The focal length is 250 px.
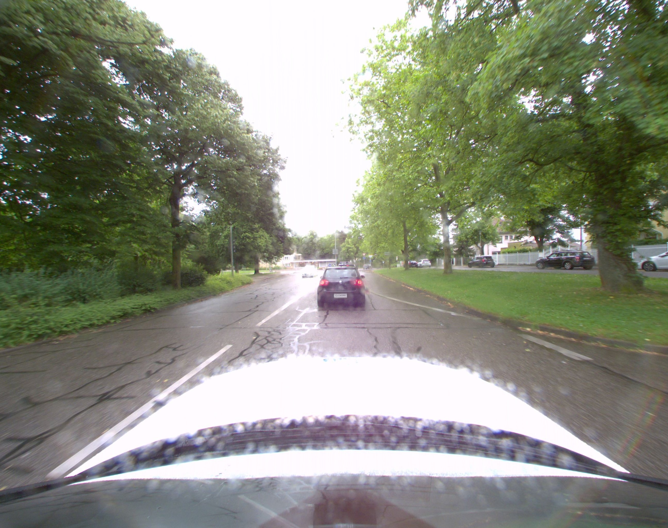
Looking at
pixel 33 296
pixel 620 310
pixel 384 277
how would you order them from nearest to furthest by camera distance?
pixel 620 310, pixel 33 296, pixel 384 277

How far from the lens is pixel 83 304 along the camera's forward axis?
745 cm

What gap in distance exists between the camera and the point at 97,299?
841cm

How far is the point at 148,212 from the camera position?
10163 millimetres

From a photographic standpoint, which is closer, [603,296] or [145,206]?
[603,296]

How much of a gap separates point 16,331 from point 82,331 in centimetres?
114

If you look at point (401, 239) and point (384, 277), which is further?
point (401, 239)

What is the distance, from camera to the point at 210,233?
130 feet

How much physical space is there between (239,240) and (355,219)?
15.2 meters

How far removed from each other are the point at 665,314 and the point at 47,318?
14013 millimetres

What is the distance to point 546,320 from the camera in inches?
229

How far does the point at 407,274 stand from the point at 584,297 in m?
20.4

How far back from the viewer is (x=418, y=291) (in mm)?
13955

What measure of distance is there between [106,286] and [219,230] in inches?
993

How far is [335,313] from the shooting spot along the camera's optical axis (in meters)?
7.92

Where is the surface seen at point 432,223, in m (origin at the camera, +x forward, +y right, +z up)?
(35.70, 13.43, 5.49)

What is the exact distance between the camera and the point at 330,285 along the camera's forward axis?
28.6 feet

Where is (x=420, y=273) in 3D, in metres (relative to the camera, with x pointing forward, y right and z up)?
(24.94, 8.20, -1.13)

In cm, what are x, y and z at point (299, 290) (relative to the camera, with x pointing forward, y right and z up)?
(1517, -241, -165)

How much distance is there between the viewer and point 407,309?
8388 mm

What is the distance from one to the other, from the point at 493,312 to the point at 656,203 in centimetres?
2832

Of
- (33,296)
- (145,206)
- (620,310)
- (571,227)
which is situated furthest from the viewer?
(145,206)

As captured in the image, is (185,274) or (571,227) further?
(185,274)
